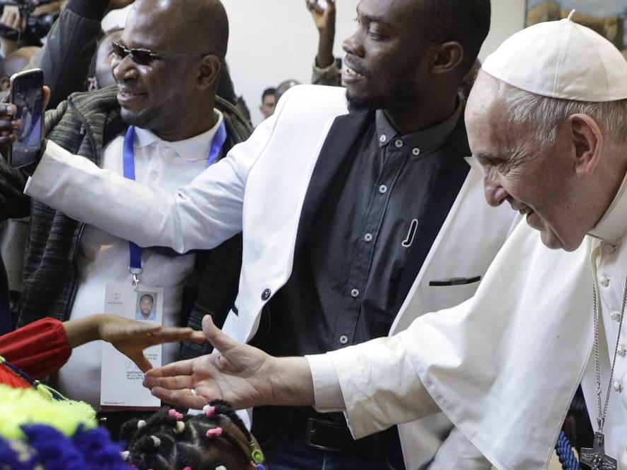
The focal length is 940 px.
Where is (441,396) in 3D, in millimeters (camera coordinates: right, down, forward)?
(300, 378, 2202)

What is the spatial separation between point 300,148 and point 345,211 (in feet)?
0.74

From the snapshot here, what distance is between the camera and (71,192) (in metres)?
2.58

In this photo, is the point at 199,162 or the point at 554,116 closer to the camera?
the point at 554,116

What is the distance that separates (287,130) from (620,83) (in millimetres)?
970

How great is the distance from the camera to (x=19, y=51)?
5624 millimetres

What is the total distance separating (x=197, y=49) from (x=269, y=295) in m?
0.93

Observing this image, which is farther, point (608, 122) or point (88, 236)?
point (88, 236)

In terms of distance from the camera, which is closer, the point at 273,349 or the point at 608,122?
the point at 608,122

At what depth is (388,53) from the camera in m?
2.50

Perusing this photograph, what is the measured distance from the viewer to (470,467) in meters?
2.27

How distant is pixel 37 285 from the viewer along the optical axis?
8.99ft

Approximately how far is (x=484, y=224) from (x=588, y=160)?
54 cm

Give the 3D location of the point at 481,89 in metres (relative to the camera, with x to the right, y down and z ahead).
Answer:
(0.35, -0.31, 1.98)

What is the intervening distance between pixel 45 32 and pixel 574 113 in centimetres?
466

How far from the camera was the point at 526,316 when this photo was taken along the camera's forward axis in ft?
6.99

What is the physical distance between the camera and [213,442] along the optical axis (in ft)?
6.02

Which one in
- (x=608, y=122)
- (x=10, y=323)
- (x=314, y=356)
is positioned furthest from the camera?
(x=10, y=323)

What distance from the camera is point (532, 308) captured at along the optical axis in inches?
83.6

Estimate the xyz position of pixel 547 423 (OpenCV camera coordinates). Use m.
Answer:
(0.51, 0.41, 2.06)

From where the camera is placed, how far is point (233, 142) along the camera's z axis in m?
3.01

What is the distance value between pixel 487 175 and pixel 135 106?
1.25m

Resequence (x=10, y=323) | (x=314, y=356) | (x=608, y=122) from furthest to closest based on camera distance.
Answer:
(x=10, y=323) → (x=314, y=356) → (x=608, y=122)
